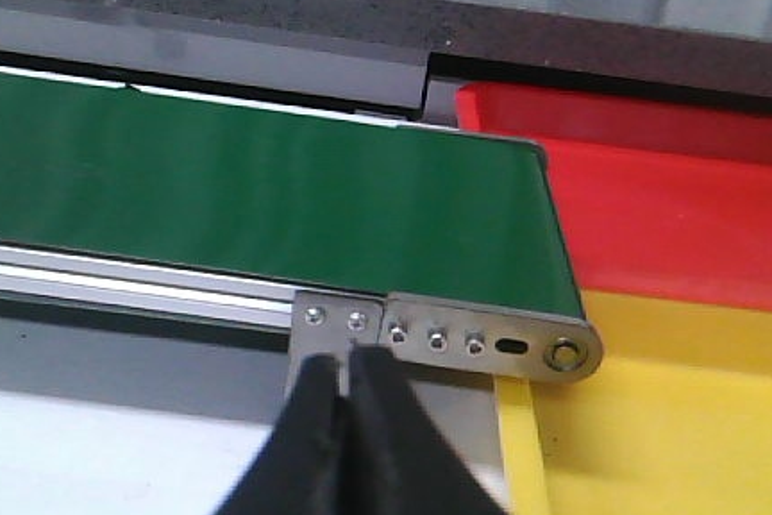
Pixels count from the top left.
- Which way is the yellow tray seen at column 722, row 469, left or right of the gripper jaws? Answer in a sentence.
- To center on the yellow tray seen at column 722, row 469, the arm must translate right.
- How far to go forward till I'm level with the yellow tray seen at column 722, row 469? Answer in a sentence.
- The yellow tray seen at column 722, row 469 lies ahead of the gripper tips, along the gripper axis, by 7.8 in.
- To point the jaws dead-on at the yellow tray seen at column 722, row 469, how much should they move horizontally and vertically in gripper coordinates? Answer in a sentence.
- The sideways and vertical offset from the gripper's axis to the yellow tray seen at column 722, row 469 is 5.9 in to the right and 6.4 in down.
